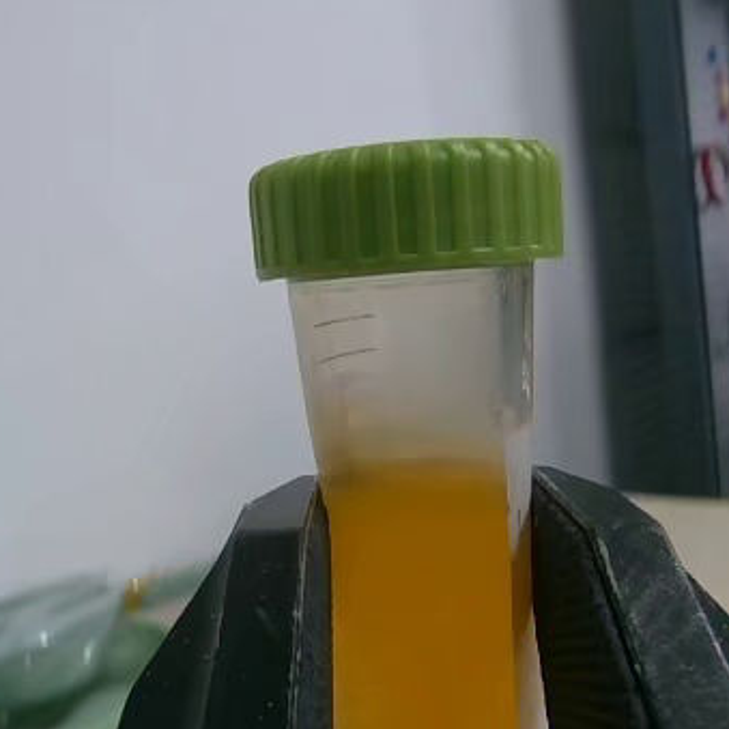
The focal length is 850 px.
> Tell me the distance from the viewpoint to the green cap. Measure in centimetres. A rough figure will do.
~8 cm
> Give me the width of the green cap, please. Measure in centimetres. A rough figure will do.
~1 cm
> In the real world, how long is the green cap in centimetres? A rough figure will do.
~3 cm
